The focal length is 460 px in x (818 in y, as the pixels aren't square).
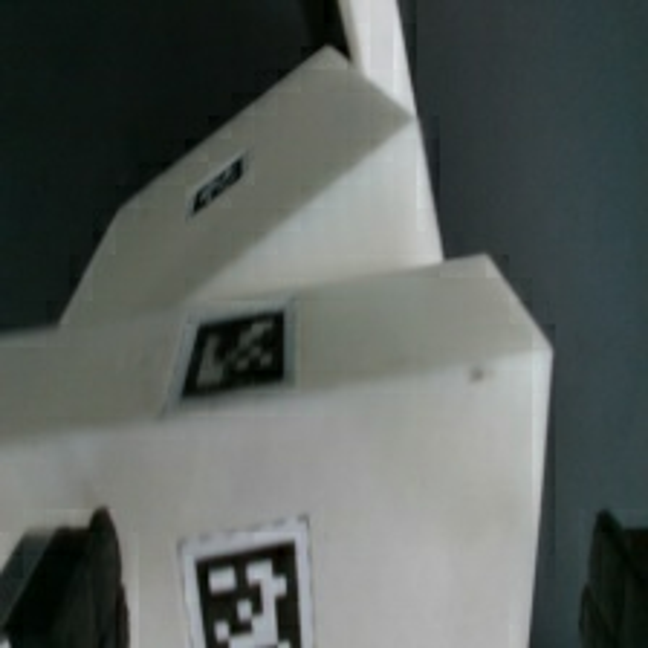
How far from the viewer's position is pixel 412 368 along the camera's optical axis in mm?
92

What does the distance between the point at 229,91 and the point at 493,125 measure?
0.153 m

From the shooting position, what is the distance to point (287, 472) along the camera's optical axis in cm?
9.4

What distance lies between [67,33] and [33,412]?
0.168m

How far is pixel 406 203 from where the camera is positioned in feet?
0.418

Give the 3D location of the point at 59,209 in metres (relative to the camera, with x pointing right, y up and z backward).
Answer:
(-0.139, 0.032, -0.237)

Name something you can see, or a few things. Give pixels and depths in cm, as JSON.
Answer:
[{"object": "cabinet", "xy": [319, 435], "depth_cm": 9.2}]

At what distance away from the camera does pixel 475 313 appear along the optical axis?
10.3cm

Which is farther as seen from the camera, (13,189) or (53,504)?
(13,189)

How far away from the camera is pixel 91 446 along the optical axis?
0.089m

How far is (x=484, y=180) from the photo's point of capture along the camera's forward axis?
27.9 centimetres

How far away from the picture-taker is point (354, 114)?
150mm

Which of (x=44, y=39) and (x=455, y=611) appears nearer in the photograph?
(x=455, y=611)

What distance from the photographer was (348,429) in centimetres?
9.3

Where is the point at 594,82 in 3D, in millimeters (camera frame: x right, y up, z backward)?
(161, 81, -278)

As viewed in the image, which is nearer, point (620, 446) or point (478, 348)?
point (478, 348)

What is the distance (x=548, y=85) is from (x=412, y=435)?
23.0 cm

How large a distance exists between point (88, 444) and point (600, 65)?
0.299m
